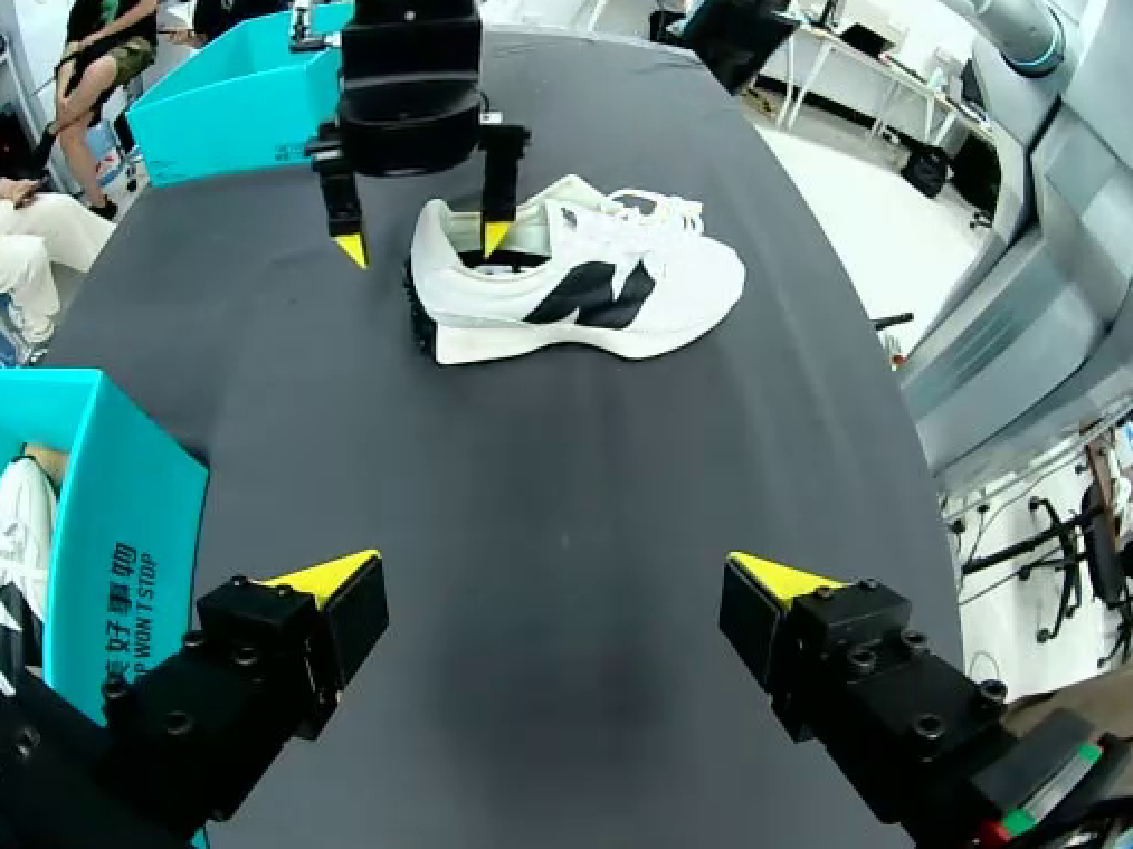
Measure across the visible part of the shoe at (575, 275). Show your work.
Actual span ≈ 13.1 cm
Edges: (572, 175), (577, 342)
Apparent span = √((577 − 572)² + (342 − 175)²) = 167 px
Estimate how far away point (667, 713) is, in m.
0.246
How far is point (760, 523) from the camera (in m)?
0.325
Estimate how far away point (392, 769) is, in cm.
20.5
